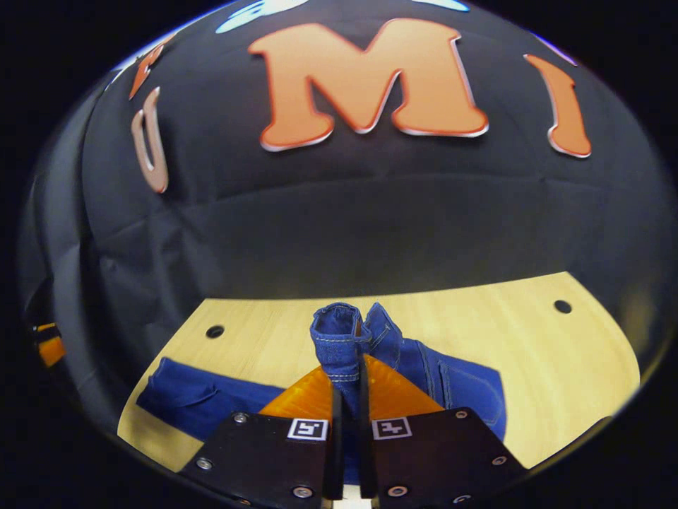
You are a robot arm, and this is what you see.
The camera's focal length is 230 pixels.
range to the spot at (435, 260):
33.6cm
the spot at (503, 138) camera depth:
22.4cm
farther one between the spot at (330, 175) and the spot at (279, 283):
the spot at (279, 283)
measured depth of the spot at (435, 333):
24.5cm
